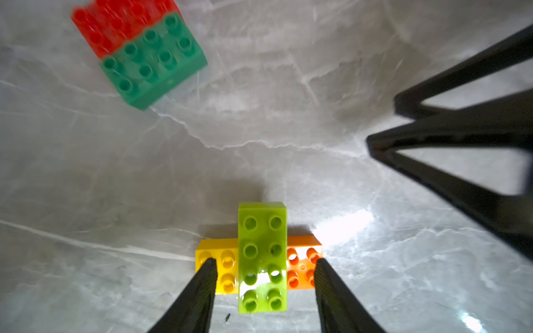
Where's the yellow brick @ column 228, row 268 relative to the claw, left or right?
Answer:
left
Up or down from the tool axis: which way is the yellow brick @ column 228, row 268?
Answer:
To aim directly at the yellow brick @ column 228, row 268, the end effector must shift, in its own frame, down.
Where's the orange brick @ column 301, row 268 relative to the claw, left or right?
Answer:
right
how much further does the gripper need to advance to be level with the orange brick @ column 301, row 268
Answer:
The orange brick @ column 301, row 268 is 3.1 cm ahead.
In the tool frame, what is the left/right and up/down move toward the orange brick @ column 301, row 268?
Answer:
Move 2.7 cm to the right and 4.3 cm down.
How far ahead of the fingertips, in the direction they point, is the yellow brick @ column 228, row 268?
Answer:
Roughly 2.6 cm ahead of the tips.
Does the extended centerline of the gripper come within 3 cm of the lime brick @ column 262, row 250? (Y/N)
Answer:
Y
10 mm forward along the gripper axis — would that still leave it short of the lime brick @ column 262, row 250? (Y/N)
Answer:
Y
